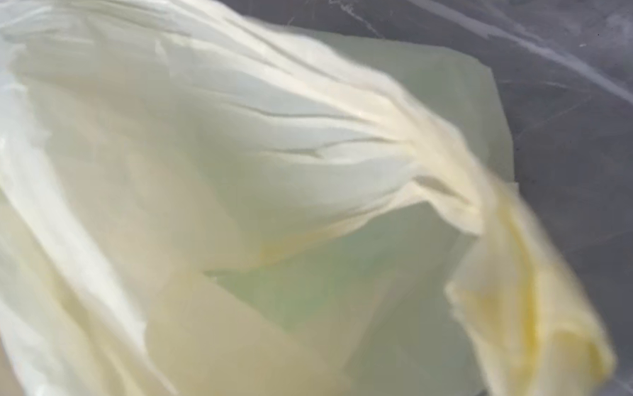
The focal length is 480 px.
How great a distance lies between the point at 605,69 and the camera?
0.199 m

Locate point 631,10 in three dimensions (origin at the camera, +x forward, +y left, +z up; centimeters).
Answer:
(20.0, -11.8, 6.6)

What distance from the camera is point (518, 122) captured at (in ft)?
0.680

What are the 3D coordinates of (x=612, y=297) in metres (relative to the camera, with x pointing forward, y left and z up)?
(0.179, -0.103, -0.034)

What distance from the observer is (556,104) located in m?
0.203

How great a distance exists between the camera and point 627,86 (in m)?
0.194

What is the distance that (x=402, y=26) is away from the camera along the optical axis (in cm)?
24.0

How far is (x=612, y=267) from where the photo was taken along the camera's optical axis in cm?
18.1

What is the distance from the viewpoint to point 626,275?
17.9 centimetres

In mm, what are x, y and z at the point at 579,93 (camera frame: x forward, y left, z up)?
(200, -100, 37)

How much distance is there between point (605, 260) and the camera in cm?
18.3

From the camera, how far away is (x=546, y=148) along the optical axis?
20.0 centimetres
